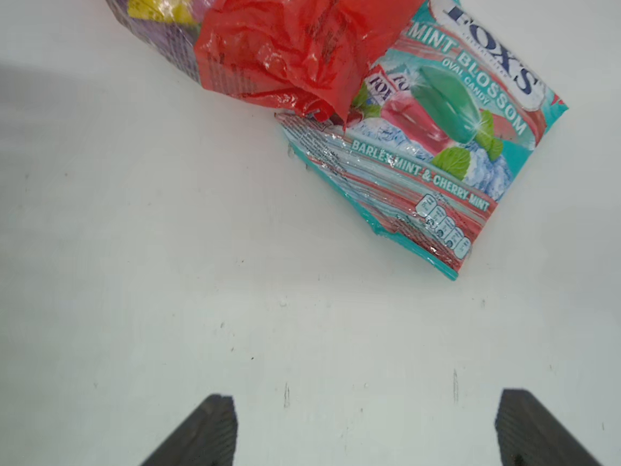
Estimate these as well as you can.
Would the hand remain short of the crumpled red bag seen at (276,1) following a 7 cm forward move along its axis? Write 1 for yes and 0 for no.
1
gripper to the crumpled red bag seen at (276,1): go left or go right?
left
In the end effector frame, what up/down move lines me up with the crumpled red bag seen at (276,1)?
8.9 cm up
